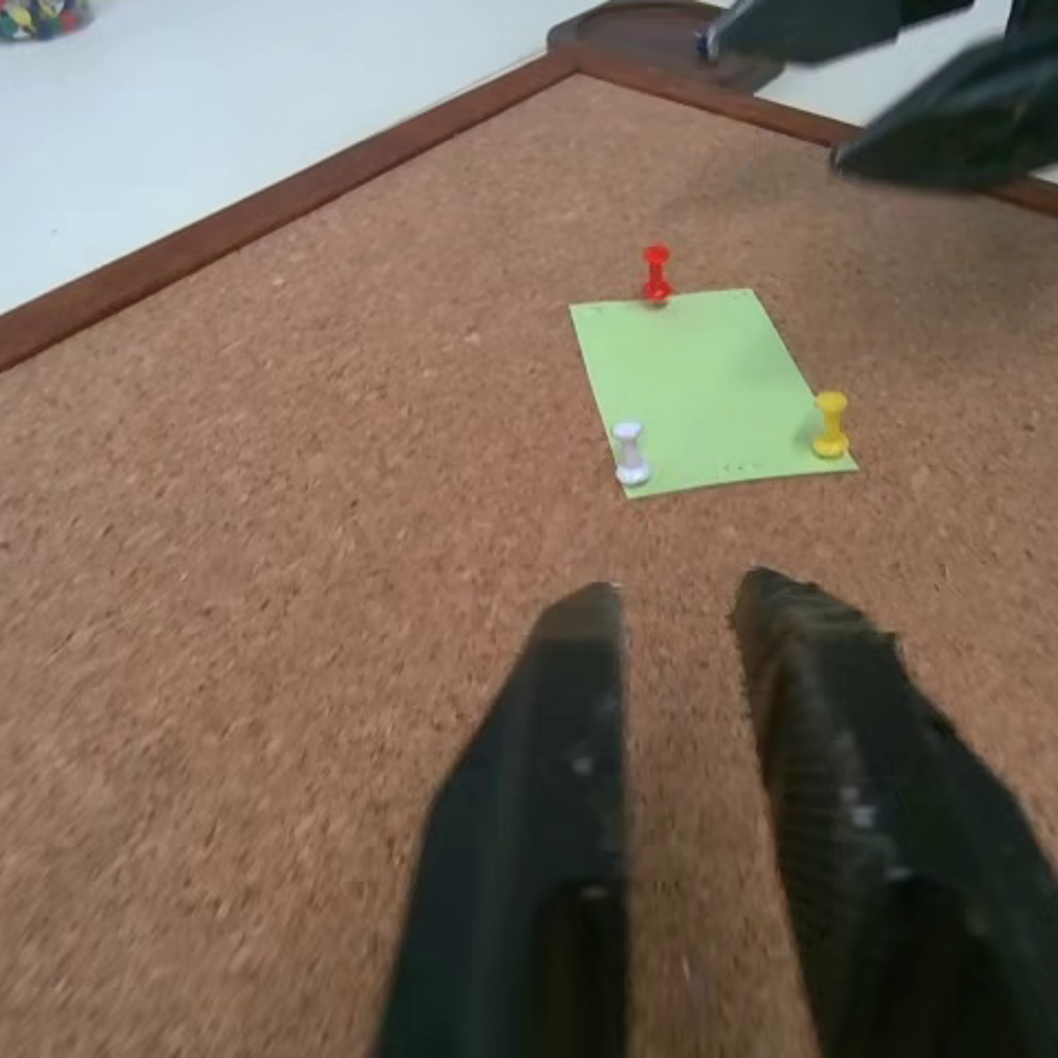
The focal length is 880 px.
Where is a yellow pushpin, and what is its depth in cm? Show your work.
Position in the image: (834, 419)
Edges: (830, 391), (830, 459)
Apparent size = 459 - 391 = 68 px
Physical size ≈ 1.5 cm
Depth = focal length * physical size / apparent size = 880 * 1.5 / 68 = 19.4 cm
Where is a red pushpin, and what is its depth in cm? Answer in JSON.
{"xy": [657, 272], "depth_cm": 22.4}
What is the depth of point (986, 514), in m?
0.180
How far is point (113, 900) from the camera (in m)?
0.122
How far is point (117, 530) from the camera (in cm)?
16.8
